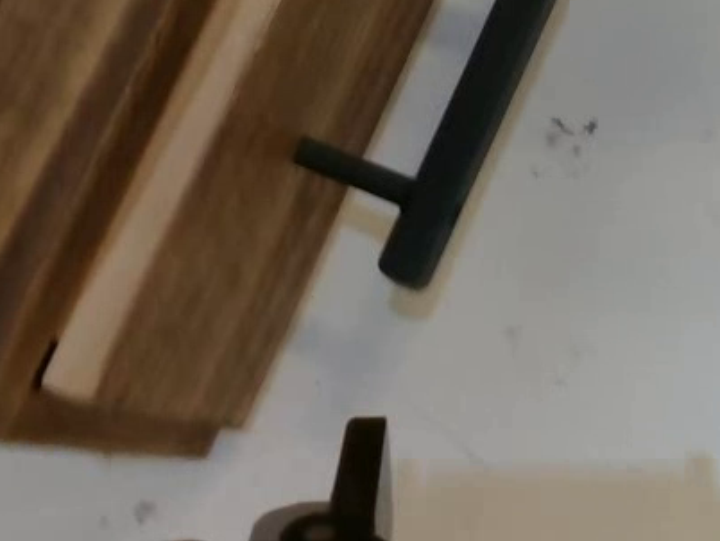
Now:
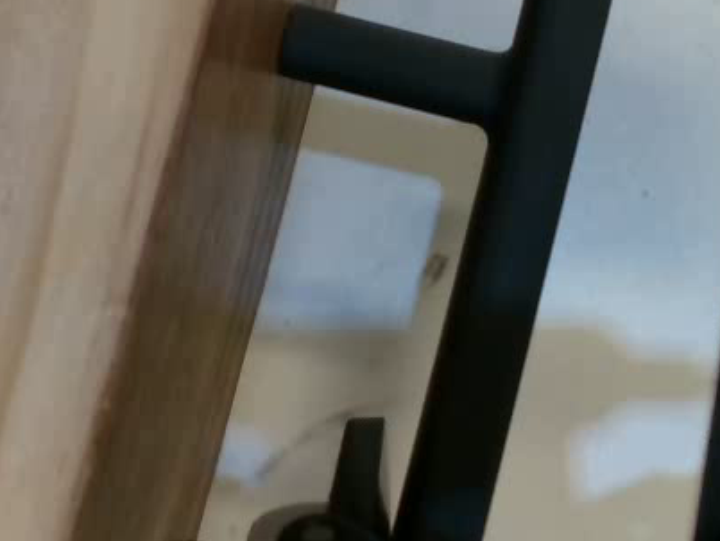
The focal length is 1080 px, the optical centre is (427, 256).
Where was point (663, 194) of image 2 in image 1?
out of view
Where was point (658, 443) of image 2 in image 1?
out of view
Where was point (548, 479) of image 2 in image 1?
out of view
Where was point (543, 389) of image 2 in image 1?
out of view
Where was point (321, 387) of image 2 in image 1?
out of view
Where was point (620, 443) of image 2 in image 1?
out of view
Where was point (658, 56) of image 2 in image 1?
out of view
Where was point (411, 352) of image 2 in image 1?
out of view
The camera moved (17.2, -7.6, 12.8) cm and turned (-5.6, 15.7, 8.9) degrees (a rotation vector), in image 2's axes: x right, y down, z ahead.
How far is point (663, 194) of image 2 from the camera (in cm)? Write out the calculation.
In image 1: out of view, so can't triangulate
Depth by eye ≈ 25.6 cm
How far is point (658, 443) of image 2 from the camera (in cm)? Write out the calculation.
In image 1: out of view, so can't triangulate
Depth by eye ≈ 25.1 cm
